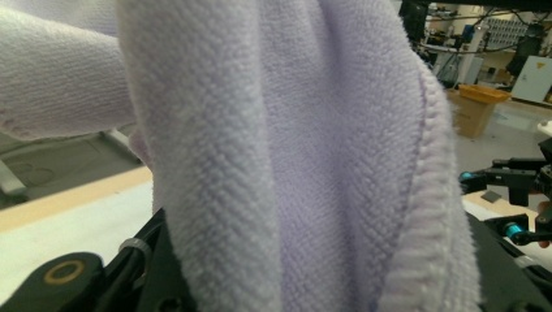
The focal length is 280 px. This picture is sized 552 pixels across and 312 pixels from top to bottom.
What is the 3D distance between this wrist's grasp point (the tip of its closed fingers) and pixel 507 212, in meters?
0.534

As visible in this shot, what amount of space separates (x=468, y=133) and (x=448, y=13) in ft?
6.847

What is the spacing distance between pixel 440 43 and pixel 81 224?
4904 mm

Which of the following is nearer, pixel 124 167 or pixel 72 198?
pixel 72 198

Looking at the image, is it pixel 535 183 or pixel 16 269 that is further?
pixel 535 183

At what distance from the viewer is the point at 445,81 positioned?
127.29 inches

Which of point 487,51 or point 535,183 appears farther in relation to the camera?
point 487,51

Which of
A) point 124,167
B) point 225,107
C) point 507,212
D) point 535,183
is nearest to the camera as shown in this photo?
point 225,107

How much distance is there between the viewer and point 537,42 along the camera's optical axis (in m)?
3.042

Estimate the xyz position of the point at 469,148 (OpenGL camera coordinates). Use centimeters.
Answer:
(167.5, 6.3, -243.4)

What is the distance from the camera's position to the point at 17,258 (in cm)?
27.0

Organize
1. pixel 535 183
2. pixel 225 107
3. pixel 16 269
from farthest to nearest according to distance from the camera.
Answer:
1. pixel 535 183
2. pixel 16 269
3. pixel 225 107

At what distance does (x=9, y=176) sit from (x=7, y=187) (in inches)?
4.21

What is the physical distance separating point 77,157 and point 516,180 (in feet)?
6.281

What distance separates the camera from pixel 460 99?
264.7 centimetres

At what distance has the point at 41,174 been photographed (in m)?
1.426

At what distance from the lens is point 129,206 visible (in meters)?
0.354

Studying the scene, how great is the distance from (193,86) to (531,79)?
13.415 ft

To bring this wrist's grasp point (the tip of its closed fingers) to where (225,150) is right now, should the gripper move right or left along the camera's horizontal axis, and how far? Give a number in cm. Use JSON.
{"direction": "left", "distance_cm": 1.9}

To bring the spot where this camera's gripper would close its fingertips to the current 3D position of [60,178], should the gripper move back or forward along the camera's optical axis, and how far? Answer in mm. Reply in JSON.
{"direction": "forward", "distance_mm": 1305}

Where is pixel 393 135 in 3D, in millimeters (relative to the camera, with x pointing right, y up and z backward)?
(26, 5, -63)

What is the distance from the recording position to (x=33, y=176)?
4.628 ft

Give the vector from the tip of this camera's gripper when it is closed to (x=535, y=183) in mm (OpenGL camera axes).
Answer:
(305, -26, -227)

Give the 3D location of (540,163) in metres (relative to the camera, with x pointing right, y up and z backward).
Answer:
(0.321, -0.009, -0.340)

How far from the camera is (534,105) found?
9.950 feet

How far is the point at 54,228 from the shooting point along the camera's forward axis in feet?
1.007

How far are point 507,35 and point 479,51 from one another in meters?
0.312
